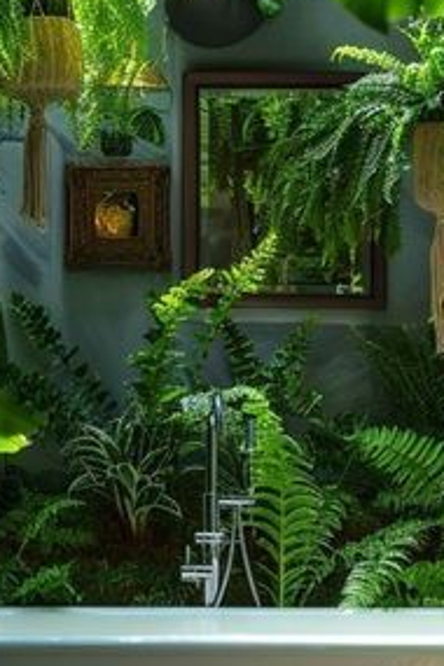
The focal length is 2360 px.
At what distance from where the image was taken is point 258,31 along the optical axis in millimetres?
6685

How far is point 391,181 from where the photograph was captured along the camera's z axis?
5830mm

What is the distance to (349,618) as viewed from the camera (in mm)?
5794

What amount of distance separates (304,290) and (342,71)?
24.6 inches

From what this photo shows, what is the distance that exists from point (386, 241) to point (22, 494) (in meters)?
1.17

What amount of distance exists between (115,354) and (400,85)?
1.24 m

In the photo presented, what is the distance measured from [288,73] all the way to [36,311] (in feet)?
3.21

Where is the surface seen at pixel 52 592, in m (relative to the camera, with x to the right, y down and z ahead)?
(-0.42, 0.65, 5.90)

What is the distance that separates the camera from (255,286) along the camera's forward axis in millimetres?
6314

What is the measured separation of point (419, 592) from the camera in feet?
19.3

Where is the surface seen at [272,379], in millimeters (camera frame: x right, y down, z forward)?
(136, 127, 6410)

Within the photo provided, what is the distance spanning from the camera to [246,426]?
6183mm

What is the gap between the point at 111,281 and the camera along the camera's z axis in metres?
6.65

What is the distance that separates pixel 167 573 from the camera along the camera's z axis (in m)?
6.12

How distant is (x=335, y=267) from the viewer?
663 centimetres

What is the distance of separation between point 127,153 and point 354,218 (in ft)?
2.89

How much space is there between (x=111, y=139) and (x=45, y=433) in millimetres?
841

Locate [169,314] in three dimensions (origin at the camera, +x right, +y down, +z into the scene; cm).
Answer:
(-14, -5, 625)
